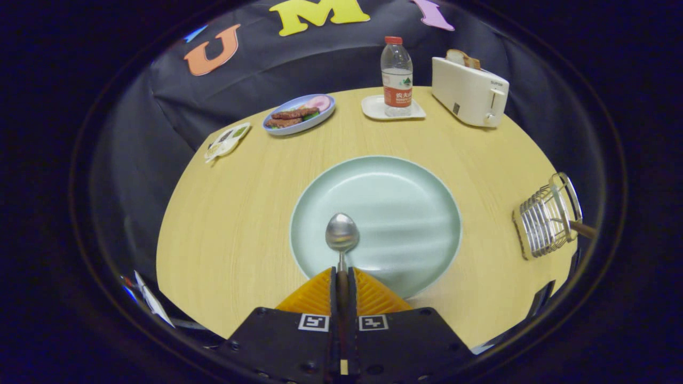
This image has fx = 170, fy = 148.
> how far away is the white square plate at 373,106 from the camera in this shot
The white square plate at 373,106 appears at a camera distance of 15.3 in.
